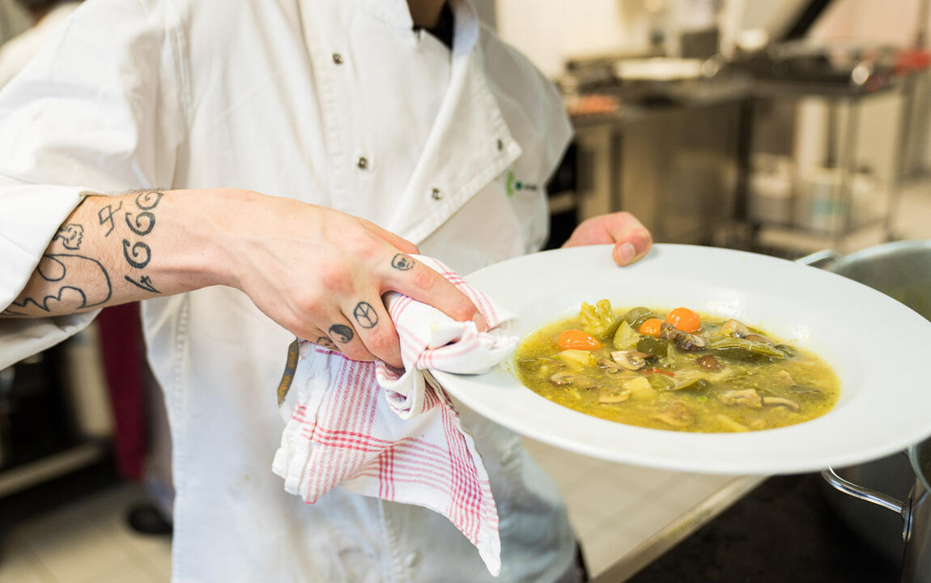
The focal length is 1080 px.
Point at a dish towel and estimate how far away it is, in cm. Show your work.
Pixel: (395, 418)
Endpoints: (311, 502), (492, 301)
Apparent span = sqrt((492 - 311)^2 + (502 - 301)^2) = 270 px
Real span: about 14.0 cm
Distance = focal length * real span / apparent span = 1080 * 14.0 / 270 = 56.0 cm
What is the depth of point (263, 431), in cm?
68.6
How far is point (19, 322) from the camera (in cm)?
56.6
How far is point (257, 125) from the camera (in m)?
0.657
